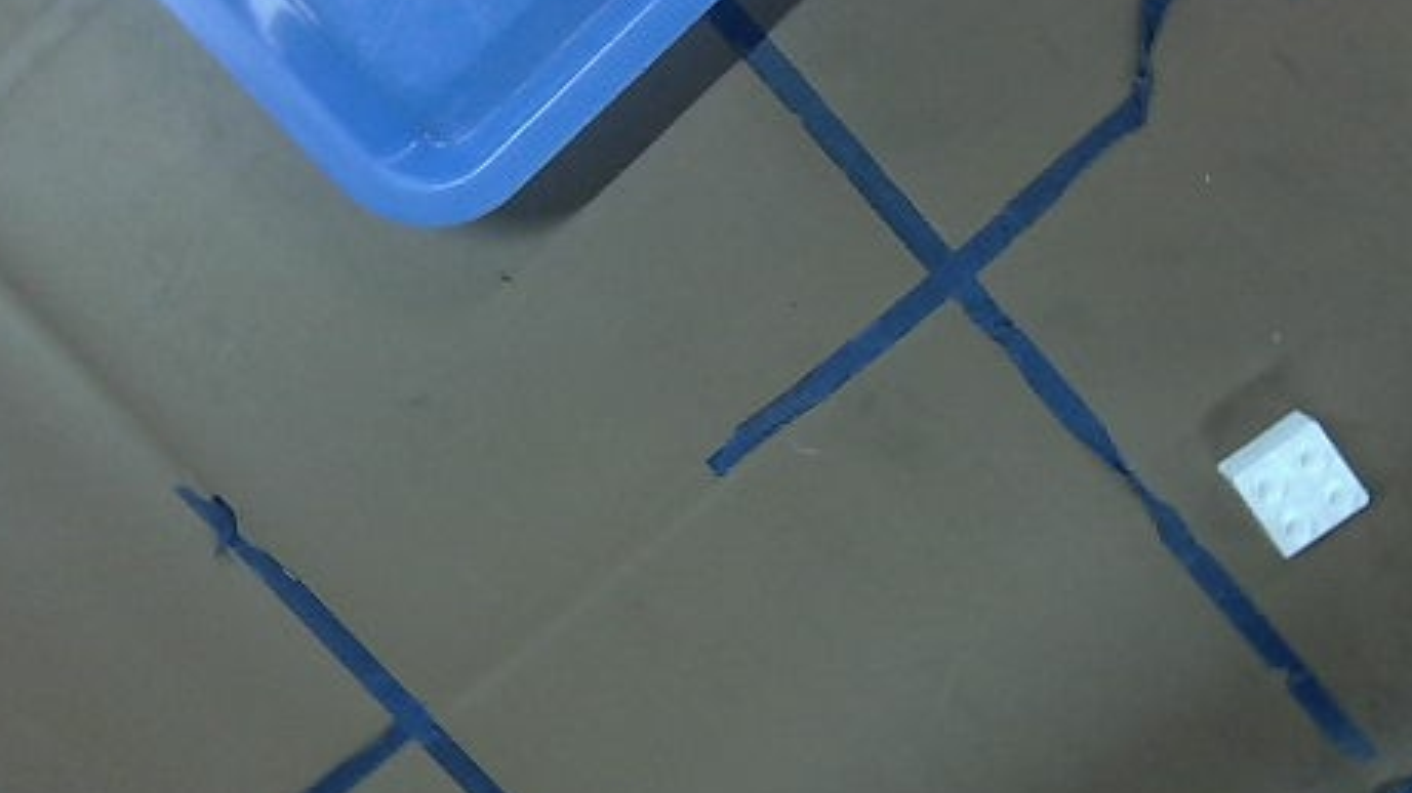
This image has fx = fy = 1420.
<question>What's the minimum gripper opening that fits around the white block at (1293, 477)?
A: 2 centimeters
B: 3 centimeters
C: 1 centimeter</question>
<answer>B: 3 centimeters</answer>
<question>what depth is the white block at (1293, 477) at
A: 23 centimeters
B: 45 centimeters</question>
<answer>B: 45 centimeters</answer>
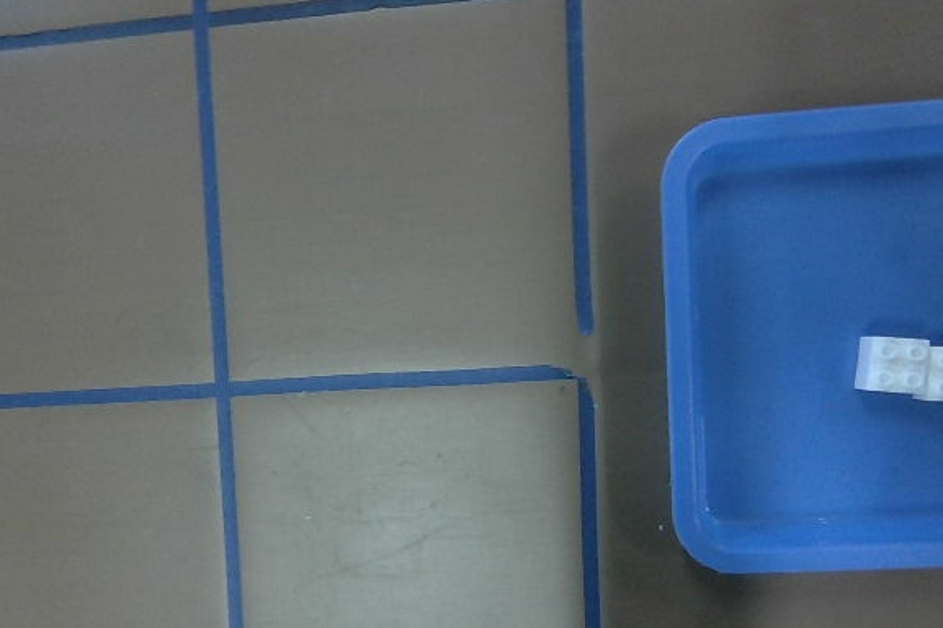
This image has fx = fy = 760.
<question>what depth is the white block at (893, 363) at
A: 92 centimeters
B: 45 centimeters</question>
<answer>B: 45 centimeters</answer>
